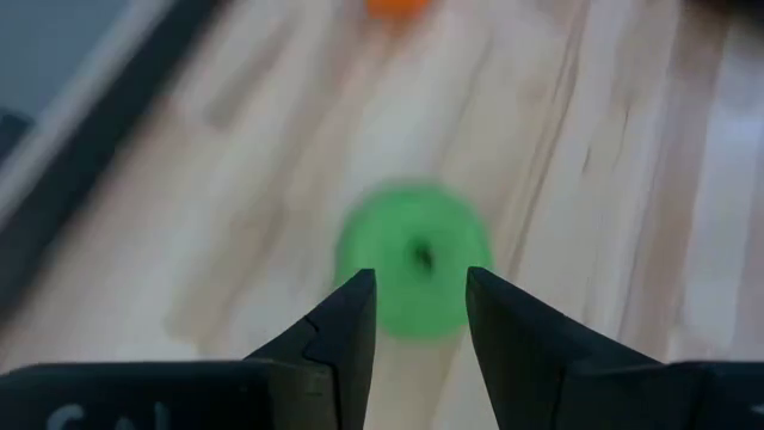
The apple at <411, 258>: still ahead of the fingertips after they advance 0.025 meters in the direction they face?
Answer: yes
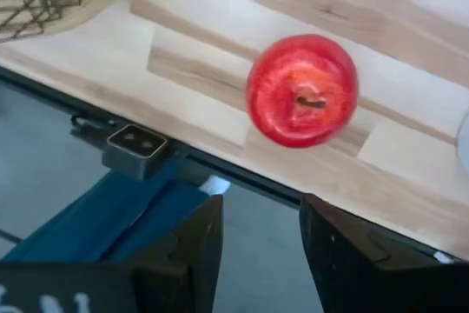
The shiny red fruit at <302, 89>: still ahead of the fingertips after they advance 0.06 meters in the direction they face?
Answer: yes
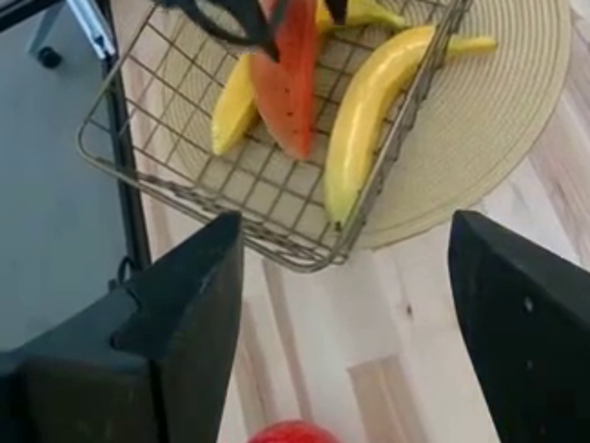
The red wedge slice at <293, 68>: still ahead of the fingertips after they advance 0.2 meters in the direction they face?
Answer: yes
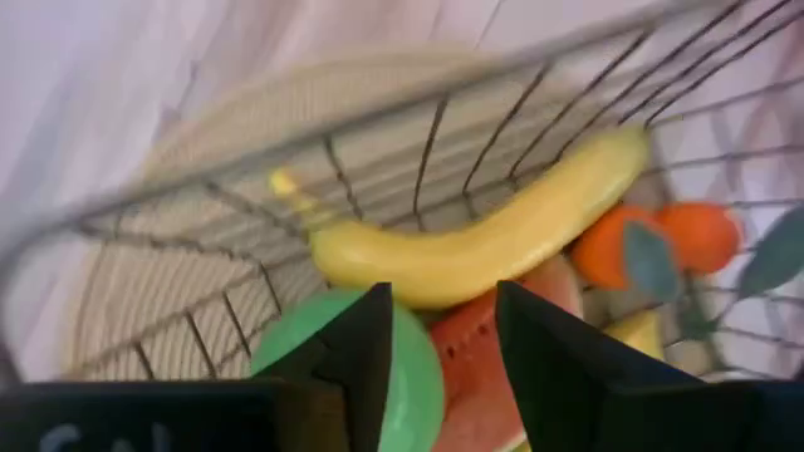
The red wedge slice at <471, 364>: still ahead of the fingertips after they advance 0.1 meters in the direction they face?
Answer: no
